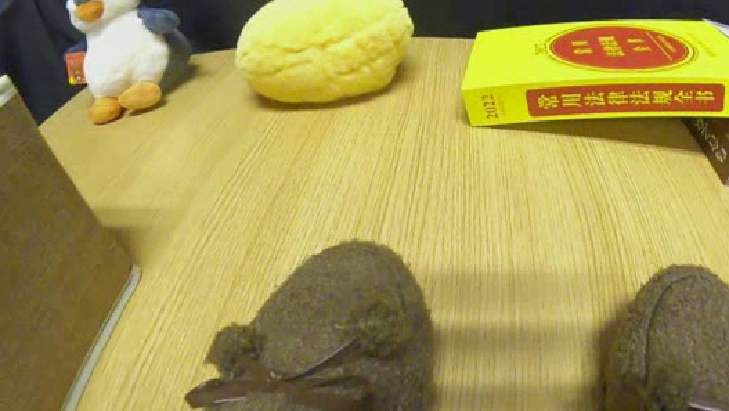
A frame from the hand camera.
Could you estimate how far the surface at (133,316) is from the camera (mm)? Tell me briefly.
The surface at (133,316) lies at roughly 258 mm from the camera.
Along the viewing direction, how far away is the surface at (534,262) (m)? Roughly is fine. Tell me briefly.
Measured from the camera, the surface at (534,262) is 0.25 m away.
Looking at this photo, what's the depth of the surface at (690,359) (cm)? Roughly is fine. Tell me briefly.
Along the camera's viewing axis, the surface at (690,359) is 13 cm out.
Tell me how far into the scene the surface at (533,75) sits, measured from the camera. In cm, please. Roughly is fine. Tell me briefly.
The surface at (533,75) is at a depth of 34 cm.
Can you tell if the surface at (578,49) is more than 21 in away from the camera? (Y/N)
N
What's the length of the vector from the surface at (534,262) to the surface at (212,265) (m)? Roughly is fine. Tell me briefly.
The surface at (212,265) lies at a distance from the surface at (534,262) of about 0.20 m.
